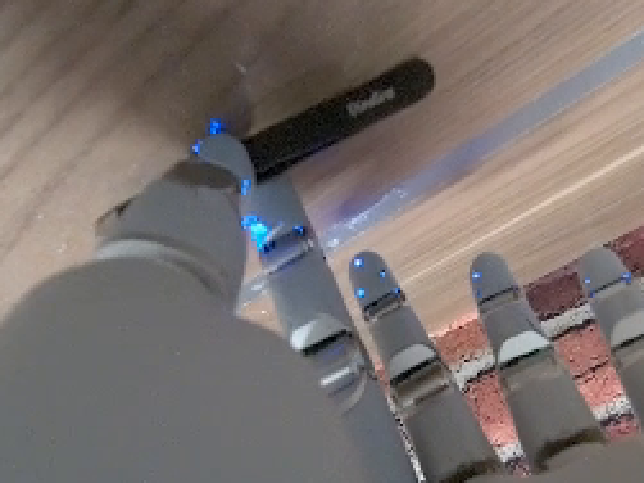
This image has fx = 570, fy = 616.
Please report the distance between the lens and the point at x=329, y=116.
14.5 cm
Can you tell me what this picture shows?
A grey robotic hand with small blue dots on its fingertips reaches toward a slim black object on a wood-grain surface, with red brick visible at the lower right.
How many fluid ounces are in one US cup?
8 fluid ounces
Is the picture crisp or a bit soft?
A bit soft and blurry
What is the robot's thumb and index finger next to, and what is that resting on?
They are next to a slim black object that lies over a wood-grain surface.
